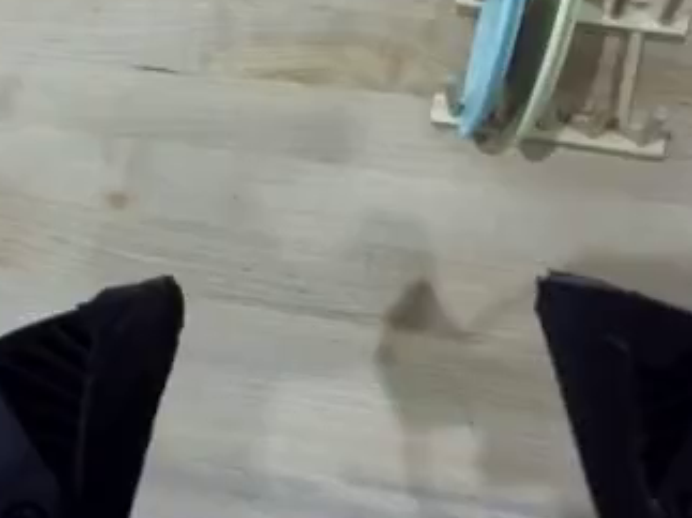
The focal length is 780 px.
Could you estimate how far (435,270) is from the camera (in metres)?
0.448

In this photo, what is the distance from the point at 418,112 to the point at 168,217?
16.5 centimetres

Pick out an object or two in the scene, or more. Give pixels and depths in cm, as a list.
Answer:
- rack (581,69): 43.7 cm

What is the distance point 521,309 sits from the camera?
0.437m

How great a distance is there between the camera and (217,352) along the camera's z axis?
1.538ft

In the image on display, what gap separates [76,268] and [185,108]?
0.121 meters

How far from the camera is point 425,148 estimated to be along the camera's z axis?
1.487 ft

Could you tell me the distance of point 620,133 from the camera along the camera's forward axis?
419mm

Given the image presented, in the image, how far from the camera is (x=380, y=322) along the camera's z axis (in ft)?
1.482

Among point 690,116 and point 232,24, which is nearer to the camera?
point 690,116

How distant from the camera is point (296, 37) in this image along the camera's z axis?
0.472 metres

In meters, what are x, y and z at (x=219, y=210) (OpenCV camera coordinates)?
(-0.076, -0.029, 0.474)

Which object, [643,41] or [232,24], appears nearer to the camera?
[643,41]

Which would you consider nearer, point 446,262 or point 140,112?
point 446,262

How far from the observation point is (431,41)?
0.457 metres

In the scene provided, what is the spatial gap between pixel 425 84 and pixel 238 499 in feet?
0.873

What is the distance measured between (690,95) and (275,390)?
0.288 m

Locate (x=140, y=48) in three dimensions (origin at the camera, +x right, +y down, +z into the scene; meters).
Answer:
(-0.129, -0.133, 0.491)
